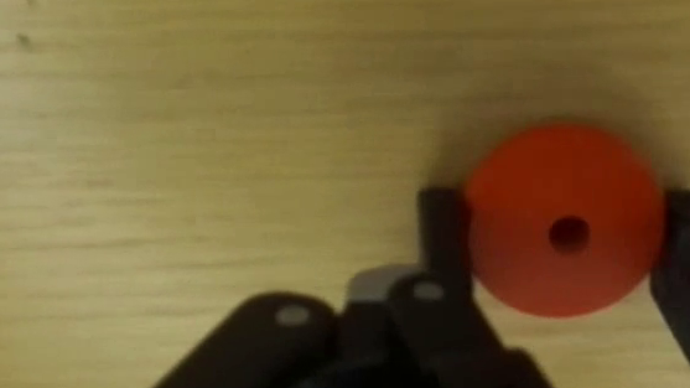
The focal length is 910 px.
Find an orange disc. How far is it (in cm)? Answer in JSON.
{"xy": [561, 189], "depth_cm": 15.8}
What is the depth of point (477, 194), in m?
0.16
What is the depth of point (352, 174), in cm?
17.0
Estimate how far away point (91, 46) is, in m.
0.16
